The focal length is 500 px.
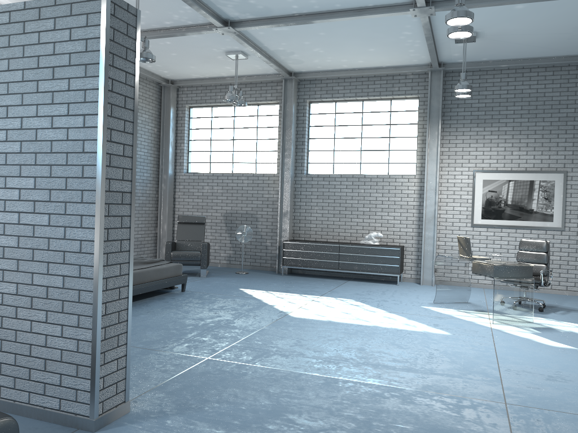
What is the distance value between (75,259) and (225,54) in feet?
21.7

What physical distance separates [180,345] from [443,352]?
2466 mm

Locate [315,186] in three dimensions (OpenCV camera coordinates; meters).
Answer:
(0.54, -0.60, 10.01)

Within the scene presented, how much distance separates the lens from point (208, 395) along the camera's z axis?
345 centimetres

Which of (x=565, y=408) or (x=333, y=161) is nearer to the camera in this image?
(x=565, y=408)

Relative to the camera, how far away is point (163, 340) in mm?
4808

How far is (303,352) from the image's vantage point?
179 inches

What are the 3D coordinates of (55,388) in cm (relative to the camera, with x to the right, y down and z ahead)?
(-137, 101, 294)

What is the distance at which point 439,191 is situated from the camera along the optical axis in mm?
9199

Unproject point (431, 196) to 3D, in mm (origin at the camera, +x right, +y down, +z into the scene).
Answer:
(2574, -362, 9040)

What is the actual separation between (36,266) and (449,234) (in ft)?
24.9

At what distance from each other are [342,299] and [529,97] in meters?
4.89

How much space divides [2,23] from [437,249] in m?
7.82

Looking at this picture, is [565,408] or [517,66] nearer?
[565,408]

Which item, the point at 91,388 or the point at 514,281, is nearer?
the point at 91,388

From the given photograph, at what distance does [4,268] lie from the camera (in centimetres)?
307

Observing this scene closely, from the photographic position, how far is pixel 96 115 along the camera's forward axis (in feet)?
9.30

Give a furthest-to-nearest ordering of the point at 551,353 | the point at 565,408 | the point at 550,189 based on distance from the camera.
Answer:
1. the point at 550,189
2. the point at 551,353
3. the point at 565,408

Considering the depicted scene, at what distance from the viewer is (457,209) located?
9099mm

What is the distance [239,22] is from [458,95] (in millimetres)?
3529

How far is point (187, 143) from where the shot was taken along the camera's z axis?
1114cm

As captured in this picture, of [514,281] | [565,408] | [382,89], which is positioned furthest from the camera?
[382,89]

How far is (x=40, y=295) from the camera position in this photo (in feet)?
9.76
